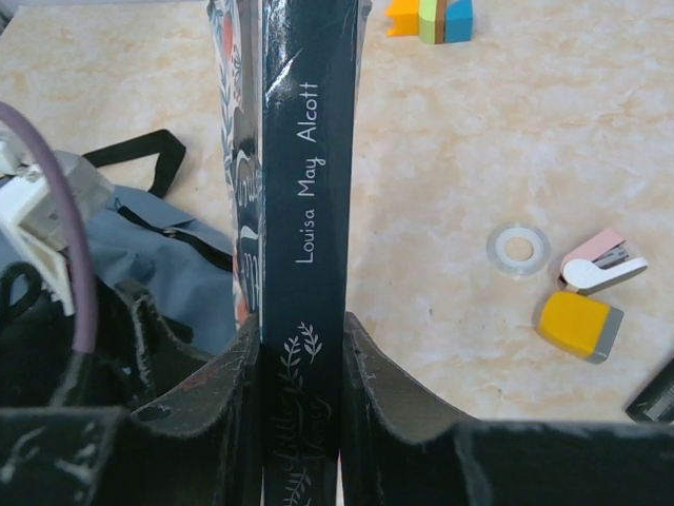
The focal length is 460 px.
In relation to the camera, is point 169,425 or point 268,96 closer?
point 169,425

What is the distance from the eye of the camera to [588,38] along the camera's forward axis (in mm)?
496

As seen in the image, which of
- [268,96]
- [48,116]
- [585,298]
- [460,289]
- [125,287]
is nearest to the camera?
[268,96]

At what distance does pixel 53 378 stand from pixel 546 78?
1.671 ft

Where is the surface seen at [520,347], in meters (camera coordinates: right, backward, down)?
(0.150, -0.378, 0.077)

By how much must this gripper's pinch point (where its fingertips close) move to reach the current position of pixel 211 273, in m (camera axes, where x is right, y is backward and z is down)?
(-0.098, -0.237, -0.004)

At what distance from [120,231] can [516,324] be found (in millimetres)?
348

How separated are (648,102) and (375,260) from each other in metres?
0.308

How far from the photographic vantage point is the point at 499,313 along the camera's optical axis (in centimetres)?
39.2

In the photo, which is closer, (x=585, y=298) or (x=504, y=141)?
(x=585, y=298)

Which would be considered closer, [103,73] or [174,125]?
[174,125]

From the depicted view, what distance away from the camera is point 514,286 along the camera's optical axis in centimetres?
39.9

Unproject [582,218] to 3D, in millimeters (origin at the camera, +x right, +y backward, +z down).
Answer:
(219, -414, -31)

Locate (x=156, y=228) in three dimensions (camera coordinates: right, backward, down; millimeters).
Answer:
(-164, -407, -23)

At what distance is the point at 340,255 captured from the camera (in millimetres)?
109

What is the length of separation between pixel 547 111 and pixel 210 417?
19.37 inches

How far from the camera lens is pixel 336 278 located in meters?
0.110

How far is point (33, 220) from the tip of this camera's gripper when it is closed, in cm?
13.8

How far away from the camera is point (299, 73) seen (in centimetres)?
10.1

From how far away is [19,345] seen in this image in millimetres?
211

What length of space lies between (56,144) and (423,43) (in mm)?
480

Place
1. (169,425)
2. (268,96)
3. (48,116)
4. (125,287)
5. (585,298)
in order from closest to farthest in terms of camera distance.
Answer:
(169,425)
(268,96)
(125,287)
(585,298)
(48,116)

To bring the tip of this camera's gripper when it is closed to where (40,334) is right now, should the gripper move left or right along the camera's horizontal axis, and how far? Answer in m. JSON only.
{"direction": "left", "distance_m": 0.136}

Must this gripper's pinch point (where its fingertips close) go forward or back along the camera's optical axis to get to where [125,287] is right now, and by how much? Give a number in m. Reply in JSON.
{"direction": "forward", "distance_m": 0.064}

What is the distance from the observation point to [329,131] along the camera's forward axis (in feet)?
0.340

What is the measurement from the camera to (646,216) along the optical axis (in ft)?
1.328

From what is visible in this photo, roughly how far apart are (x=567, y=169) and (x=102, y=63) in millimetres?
611
